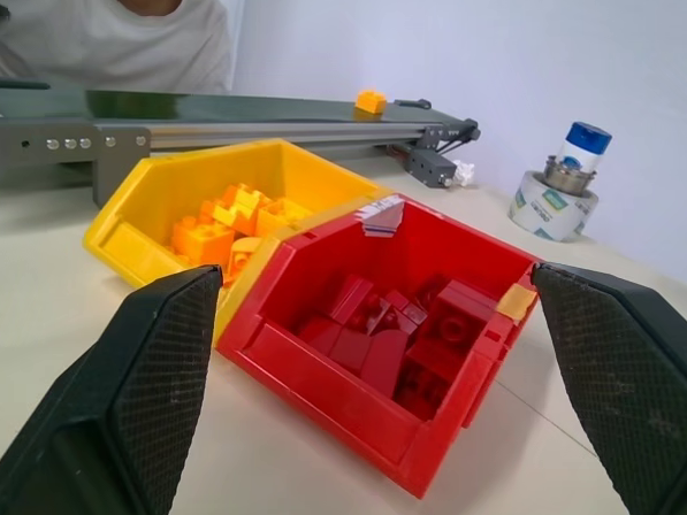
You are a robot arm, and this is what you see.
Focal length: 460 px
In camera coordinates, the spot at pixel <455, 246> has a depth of 31.5 cm.
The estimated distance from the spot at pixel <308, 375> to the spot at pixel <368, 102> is 49.9 cm.
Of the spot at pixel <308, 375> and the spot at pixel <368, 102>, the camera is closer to the spot at pixel <308, 375>.
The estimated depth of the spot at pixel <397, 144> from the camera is 67.6 cm.
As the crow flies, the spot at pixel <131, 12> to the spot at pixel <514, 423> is 82.5 cm.
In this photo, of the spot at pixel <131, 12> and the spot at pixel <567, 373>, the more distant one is the spot at pixel <131, 12>.
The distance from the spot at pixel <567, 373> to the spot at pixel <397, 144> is 61.8 cm.
